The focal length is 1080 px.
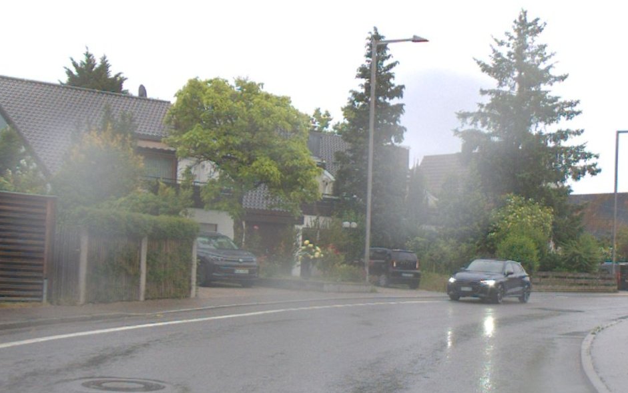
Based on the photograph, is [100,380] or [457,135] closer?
[100,380]

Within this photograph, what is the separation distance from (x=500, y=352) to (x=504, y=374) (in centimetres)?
304

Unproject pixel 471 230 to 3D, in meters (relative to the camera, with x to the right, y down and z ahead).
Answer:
(7.82, 1.63, 53.36)

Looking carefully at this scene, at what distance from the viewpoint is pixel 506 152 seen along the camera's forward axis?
57267 millimetres

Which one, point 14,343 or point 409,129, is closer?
point 14,343

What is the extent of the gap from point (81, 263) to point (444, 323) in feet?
25.5

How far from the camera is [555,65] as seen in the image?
57149mm

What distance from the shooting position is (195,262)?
27508 millimetres

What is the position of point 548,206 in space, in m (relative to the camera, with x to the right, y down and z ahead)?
(12.23, 0.49, 55.96)

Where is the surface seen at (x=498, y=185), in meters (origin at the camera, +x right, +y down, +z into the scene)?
(10.57, -0.61, 61.55)

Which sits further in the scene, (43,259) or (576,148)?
(576,148)

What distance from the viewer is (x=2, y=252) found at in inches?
823

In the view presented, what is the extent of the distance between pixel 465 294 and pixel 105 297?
16.6 meters

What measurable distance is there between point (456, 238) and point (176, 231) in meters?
29.6

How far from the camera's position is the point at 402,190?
4998cm

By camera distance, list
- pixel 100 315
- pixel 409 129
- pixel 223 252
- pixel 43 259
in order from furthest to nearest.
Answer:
pixel 409 129 → pixel 223 252 → pixel 43 259 → pixel 100 315

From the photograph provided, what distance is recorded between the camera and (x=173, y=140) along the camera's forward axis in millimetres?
38422

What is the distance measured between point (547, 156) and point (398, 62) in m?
11.2

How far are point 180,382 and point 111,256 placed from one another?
42.8 feet

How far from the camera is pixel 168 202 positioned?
91.9 feet

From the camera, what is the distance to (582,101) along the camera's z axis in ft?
190

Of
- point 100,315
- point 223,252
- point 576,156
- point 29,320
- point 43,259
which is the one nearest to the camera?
point 29,320

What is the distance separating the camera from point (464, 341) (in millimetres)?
18341
